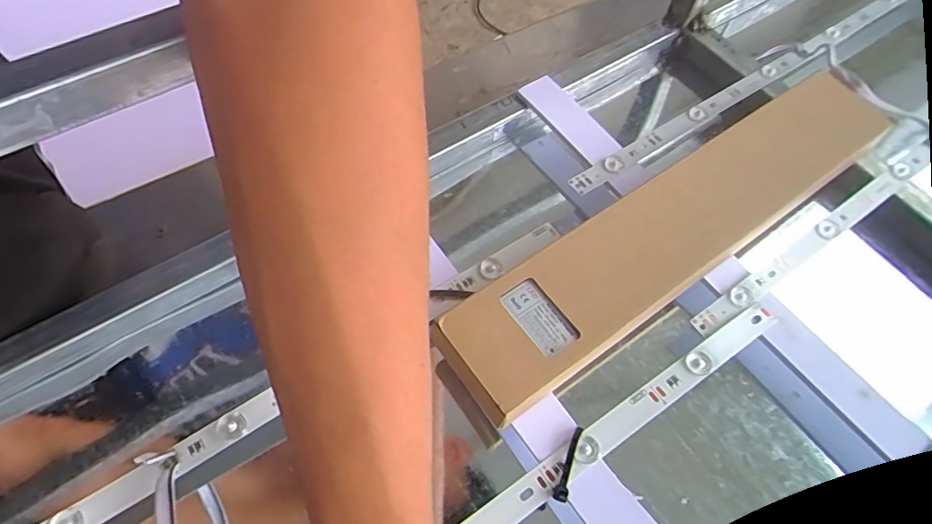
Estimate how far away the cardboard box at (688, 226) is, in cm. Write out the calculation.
Edges: (461, 380), (851, 89)
Actual span ≈ 27.3 cm
Span in the image = √((851 − 461)² + (380 − 89)²) = 487 px
Focal length ≈ 540 px
Distance = focal length × actual span ÷ span in the image = 540 × 27.3 ÷ 487 = 30.3 cm
